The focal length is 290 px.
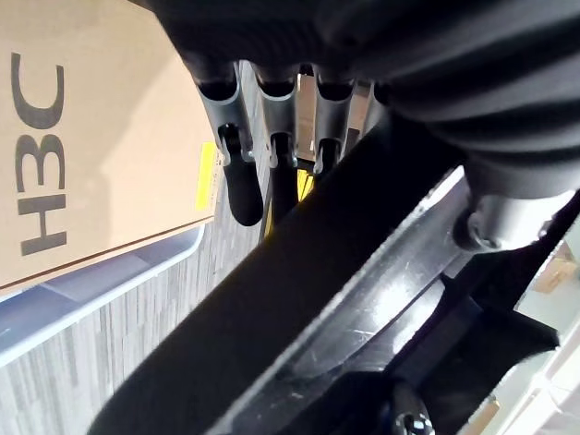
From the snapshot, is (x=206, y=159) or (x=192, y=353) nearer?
(x=192, y=353)

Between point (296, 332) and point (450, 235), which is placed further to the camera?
point (450, 235)

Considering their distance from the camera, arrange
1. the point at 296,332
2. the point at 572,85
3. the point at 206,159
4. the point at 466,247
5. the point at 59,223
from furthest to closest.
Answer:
the point at 206,159, the point at 59,223, the point at 466,247, the point at 296,332, the point at 572,85

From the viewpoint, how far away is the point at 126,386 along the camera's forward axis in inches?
3.23

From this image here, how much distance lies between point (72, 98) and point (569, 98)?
259mm

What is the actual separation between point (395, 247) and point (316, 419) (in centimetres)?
12.7

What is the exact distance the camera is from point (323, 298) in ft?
0.26

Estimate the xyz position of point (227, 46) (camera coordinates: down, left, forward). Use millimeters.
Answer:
(-38, 14, 68)

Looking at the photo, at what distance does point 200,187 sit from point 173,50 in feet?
0.53

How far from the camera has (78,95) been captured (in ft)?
0.69

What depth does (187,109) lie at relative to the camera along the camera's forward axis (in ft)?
1.05

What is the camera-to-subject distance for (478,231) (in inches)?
3.68

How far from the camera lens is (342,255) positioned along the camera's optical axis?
3.27 inches

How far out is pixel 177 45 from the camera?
0.07 m

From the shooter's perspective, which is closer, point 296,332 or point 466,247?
point 296,332

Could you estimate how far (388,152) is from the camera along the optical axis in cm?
9.2

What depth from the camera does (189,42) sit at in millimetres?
71

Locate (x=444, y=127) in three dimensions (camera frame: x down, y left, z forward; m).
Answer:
(-0.020, -0.035, 0.065)

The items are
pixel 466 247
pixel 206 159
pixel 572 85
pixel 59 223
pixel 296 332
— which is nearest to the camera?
pixel 572 85

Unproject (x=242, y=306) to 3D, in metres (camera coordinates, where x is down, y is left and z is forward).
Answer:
(0.026, 0.014, 0.082)

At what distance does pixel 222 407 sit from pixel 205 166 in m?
0.35

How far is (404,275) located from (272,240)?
0.191 ft

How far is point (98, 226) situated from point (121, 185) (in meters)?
0.04
